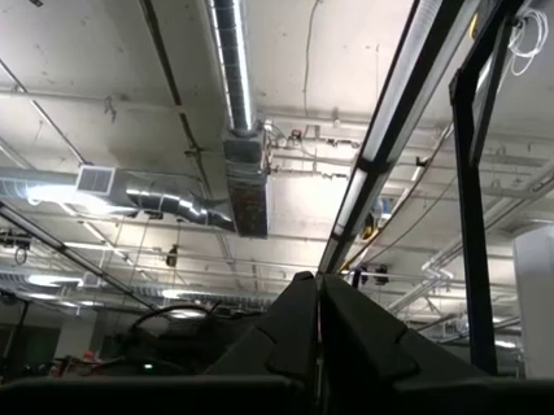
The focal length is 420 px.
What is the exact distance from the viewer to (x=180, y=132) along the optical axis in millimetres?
2927

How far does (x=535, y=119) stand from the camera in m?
2.575

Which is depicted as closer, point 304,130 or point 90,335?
point 304,130

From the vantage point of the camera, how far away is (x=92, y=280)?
193.20 inches

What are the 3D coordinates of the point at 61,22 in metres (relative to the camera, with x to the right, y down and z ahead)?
(-1.119, -0.960, 2.199)

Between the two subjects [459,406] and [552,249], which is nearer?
[459,406]

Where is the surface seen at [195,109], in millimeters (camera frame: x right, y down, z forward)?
(-526, -628, 2722)

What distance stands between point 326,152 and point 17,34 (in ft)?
6.420

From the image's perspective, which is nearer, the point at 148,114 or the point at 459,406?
the point at 459,406

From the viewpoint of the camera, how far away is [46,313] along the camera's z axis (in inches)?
184.87

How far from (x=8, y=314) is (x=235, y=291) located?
8.396 feet

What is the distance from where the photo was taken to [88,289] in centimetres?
490.3

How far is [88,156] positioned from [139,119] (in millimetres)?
704

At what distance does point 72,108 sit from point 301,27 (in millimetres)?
1639

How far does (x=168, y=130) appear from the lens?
114.65 inches

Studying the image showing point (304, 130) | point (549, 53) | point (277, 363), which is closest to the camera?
point (277, 363)

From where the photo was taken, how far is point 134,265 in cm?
491.6

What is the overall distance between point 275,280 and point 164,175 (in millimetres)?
2339

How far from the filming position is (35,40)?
2317 mm

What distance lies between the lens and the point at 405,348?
6.6 centimetres

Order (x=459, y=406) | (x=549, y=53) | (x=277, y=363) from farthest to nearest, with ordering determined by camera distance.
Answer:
(x=549, y=53), (x=277, y=363), (x=459, y=406)

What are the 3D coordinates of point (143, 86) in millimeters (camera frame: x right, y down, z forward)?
(-810, -734, 2565)
